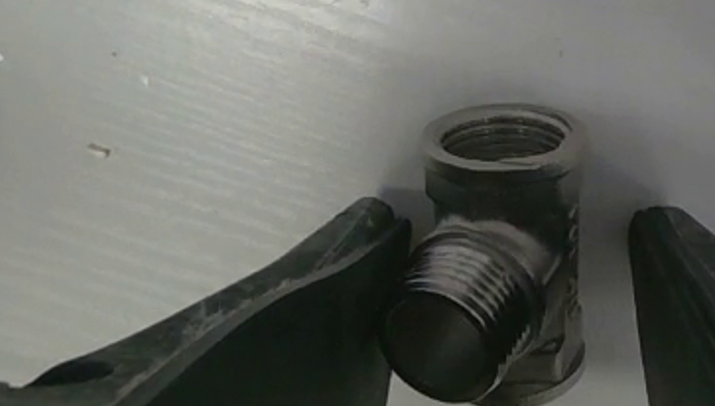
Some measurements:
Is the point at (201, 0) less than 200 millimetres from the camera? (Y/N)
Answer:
Y
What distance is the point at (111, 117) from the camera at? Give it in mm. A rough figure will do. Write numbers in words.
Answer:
one hundred sixty-one millimetres
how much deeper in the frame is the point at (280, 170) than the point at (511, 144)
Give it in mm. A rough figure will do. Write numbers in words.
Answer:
twenty-one millimetres
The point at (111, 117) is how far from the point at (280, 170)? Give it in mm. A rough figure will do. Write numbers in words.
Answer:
thirty-one millimetres
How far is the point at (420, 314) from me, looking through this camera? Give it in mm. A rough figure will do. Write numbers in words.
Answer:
one hundred eighteen millimetres
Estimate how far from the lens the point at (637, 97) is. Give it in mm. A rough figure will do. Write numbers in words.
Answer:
one hundred thirty-four millimetres
